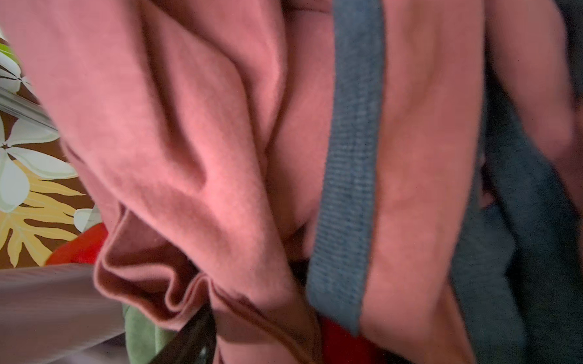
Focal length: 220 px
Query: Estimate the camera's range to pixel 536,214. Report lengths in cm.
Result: Looks like 6 cm.
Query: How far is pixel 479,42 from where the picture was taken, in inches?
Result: I'd estimate 2 in.
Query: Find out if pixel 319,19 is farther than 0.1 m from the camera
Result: No
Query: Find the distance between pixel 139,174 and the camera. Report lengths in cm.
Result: It's roughly 7 cm from the lens.
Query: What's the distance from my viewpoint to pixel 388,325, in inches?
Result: I'd say 2 in.
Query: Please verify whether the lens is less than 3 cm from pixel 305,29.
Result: No
